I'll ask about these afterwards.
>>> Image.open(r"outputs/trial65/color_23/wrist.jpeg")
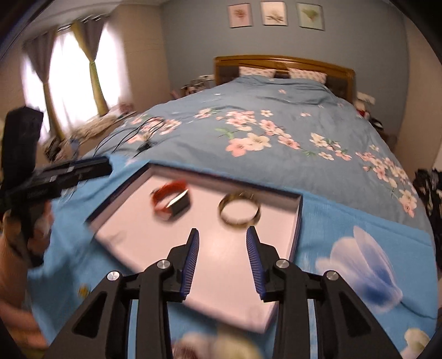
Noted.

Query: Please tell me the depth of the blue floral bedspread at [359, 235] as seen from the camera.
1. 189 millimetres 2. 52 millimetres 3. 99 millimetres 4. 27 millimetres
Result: 1. 189 millimetres
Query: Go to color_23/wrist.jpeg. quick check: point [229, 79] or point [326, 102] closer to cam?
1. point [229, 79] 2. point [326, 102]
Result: 2. point [326, 102]
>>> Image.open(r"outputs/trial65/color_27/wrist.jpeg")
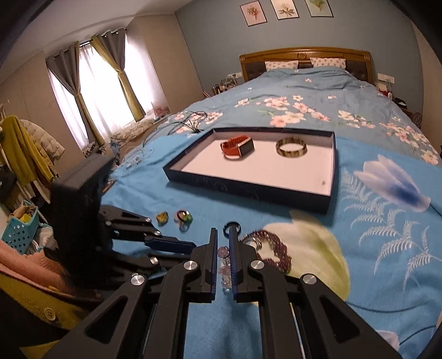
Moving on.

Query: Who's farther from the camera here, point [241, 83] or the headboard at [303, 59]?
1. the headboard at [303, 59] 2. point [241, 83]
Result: 2. point [241, 83]
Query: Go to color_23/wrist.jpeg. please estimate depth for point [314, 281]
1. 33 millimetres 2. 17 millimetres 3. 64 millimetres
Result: 3. 64 millimetres
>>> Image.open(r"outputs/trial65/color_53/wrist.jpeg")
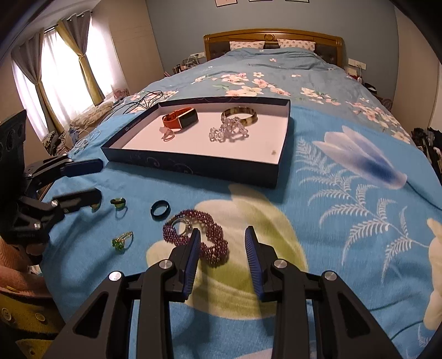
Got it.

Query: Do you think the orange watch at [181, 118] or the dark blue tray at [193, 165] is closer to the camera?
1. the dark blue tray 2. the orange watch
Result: 1. the dark blue tray
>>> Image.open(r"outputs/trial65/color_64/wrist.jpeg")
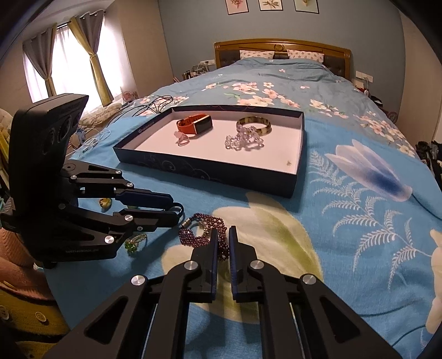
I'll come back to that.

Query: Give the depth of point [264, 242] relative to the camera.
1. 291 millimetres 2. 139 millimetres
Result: 2. 139 millimetres
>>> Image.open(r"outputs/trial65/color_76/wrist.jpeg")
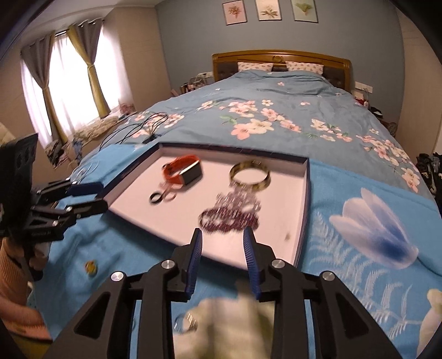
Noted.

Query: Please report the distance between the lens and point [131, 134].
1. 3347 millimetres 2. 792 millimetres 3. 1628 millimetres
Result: 2. 792 millimetres
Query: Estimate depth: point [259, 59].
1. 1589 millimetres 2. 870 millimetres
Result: 1. 1589 millimetres
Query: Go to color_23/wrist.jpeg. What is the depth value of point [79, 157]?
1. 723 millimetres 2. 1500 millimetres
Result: 2. 1500 millimetres
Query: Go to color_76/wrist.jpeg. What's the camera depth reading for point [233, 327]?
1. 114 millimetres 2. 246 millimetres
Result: 1. 114 millimetres
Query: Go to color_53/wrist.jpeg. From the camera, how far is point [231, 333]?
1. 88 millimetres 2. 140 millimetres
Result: 1. 88 millimetres
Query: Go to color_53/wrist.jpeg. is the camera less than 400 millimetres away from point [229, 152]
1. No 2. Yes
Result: 2. Yes
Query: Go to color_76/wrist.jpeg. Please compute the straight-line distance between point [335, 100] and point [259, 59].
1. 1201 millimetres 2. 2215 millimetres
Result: 1. 1201 millimetres
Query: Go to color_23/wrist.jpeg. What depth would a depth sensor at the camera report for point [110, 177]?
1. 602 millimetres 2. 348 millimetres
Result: 2. 348 millimetres
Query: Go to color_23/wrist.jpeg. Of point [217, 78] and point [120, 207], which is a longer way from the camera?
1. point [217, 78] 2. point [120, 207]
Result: 1. point [217, 78]
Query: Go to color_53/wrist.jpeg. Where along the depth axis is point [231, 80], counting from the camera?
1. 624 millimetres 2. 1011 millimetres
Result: 1. 624 millimetres
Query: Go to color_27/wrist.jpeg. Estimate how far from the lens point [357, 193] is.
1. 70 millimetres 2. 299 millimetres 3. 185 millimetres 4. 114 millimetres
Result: 3. 185 millimetres
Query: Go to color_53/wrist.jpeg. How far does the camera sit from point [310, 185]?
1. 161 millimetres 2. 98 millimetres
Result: 1. 161 millimetres
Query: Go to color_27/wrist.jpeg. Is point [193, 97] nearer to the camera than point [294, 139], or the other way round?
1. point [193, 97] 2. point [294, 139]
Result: 2. point [294, 139]
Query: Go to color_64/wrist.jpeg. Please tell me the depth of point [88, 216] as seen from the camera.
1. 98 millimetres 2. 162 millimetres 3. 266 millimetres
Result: 1. 98 millimetres
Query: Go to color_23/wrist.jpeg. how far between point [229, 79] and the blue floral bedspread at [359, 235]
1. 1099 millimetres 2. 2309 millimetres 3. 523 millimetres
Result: 2. 2309 millimetres
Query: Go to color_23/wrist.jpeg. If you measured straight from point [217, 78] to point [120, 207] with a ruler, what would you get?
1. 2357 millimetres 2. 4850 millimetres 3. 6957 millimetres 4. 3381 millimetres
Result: 1. 2357 millimetres
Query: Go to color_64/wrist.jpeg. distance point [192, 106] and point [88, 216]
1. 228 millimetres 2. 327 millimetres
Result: 2. 327 millimetres
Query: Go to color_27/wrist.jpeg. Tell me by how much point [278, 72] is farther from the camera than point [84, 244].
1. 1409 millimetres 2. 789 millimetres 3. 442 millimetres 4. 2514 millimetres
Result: 1. 1409 millimetres
